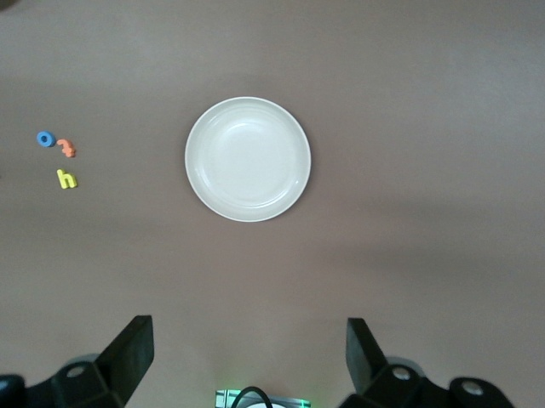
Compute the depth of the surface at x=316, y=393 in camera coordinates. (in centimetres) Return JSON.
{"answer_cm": 66.6}
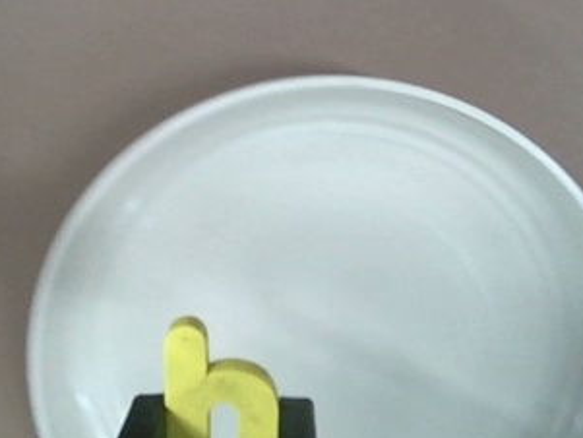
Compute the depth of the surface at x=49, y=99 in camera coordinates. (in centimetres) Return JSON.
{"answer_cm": 25.4}
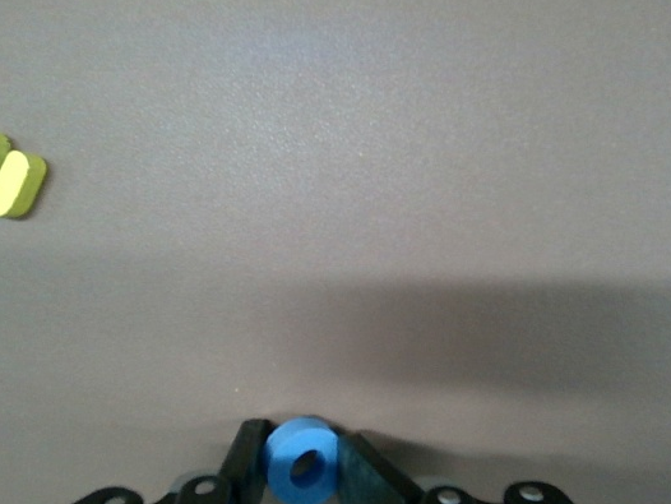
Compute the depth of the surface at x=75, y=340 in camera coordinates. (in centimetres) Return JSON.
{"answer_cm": 16.4}
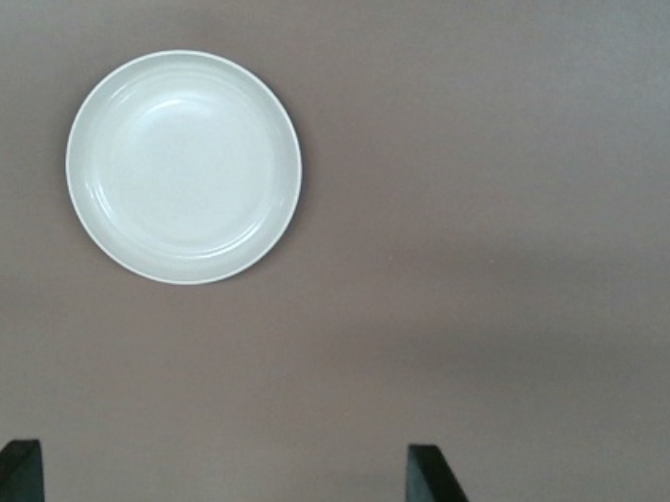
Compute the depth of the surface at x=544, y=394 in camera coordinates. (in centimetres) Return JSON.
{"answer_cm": 62.5}
